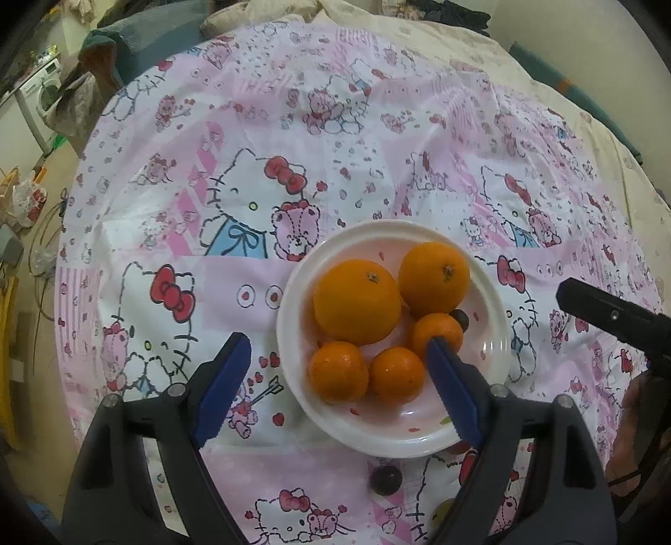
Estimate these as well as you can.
line length the white plate at <495, 336> to the spot at <334, 282> (cm) ... 16
the white plate at <495, 336> camera range (cm) ... 20
3D distance between the small orange at <436, 329> and the spot at <245, 135> (cm) ... 28
